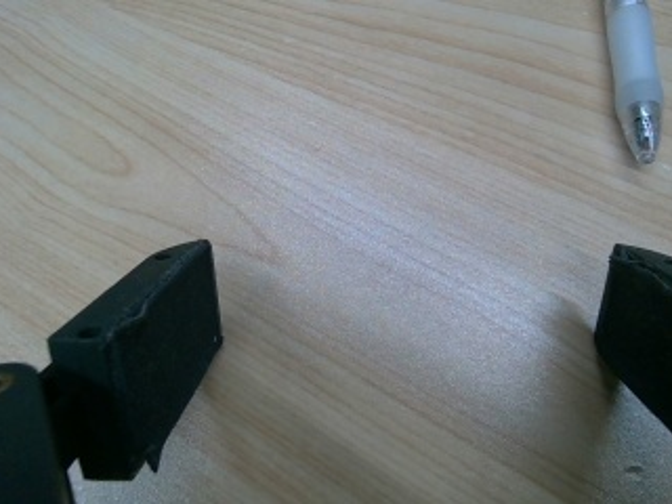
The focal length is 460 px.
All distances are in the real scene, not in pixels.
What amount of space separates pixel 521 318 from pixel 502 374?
0.045 feet

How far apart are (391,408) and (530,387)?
1.16 inches

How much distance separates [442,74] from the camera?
5.28 inches

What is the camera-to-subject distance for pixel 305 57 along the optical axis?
140 millimetres

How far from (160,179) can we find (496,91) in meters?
0.097

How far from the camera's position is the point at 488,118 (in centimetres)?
12.5

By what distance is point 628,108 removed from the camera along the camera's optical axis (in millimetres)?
116

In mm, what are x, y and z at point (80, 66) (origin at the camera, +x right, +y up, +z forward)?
(-77, 56, 143)

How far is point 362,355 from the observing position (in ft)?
0.321

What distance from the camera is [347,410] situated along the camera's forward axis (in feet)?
0.305

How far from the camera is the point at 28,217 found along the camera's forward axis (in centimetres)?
11.9

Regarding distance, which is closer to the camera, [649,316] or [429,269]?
[649,316]

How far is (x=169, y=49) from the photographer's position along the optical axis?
14.4cm

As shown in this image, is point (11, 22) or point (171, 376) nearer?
point (171, 376)

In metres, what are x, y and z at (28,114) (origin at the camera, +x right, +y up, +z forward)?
(-0.087, 0.039, 0.135)

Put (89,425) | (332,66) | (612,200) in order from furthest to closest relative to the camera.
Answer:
(332,66) > (612,200) > (89,425)

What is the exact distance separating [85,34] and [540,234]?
15.0cm

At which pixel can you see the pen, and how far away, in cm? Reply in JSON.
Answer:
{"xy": [631, 72], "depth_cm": 11.9}
